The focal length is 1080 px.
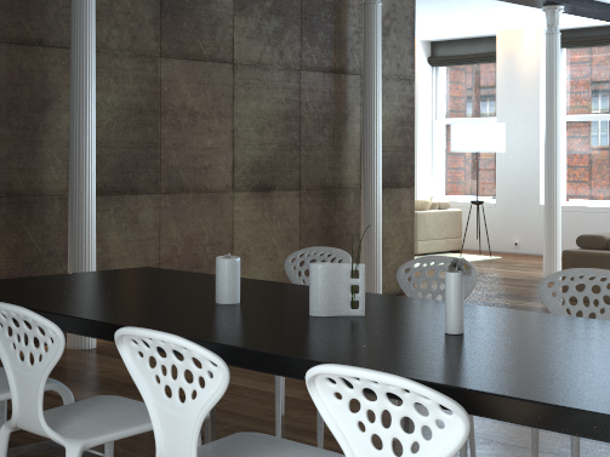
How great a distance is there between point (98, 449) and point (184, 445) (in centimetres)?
210

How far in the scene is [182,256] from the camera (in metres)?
8.11

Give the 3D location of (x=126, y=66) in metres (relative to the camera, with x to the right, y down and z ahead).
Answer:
(-1.27, -1.16, 7.64)

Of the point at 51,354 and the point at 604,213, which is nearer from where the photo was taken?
the point at 51,354

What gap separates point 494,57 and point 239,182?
7.36 metres

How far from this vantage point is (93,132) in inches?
281

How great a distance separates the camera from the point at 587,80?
14010 millimetres

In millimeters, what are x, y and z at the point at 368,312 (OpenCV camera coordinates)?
(218, 287, 3733)

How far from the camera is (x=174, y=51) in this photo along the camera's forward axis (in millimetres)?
7942

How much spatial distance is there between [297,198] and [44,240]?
2.43 metres

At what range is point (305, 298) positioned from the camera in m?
4.08

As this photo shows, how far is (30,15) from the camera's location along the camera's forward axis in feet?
23.2

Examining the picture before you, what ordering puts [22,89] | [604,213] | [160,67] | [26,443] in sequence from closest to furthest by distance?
1. [26,443]
2. [22,89]
3. [160,67]
4. [604,213]

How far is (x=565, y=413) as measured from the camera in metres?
2.32

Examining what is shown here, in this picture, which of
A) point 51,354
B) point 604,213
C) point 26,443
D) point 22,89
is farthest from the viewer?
point 604,213

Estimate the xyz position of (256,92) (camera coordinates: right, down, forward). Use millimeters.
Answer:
(-389, -1089, 8563)

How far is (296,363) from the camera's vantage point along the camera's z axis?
2.88 meters

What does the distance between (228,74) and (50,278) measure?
12.8ft

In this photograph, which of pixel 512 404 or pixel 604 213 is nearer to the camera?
pixel 512 404

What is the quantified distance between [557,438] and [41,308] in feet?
8.03

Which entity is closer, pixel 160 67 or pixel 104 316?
pixel 104 316

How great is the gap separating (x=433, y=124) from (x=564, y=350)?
1295 centimetres

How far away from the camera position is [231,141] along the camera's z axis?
840 centimetres
